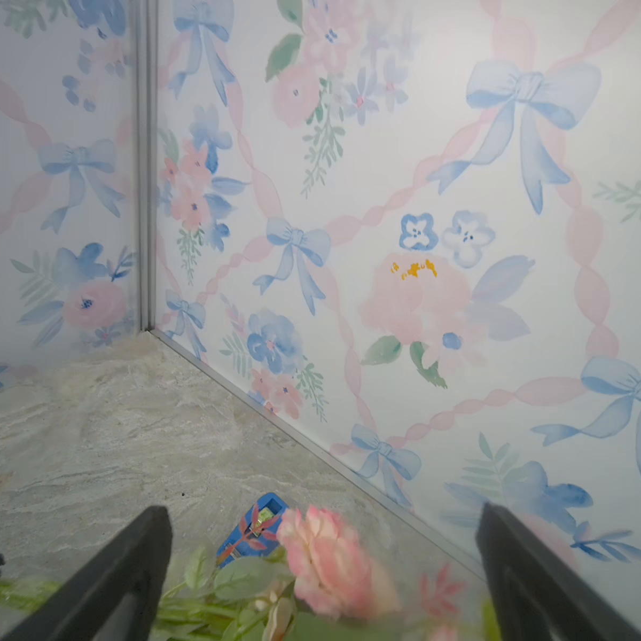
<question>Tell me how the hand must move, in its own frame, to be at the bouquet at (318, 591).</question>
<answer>0.7 centimetres left, 10.8 centimetres down, 4.3 centimetres forward</answer>
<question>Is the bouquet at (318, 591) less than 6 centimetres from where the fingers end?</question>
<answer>No</answer>
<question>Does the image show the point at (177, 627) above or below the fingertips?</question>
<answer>Below</answer>
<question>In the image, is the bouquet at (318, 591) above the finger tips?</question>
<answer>No</answer>
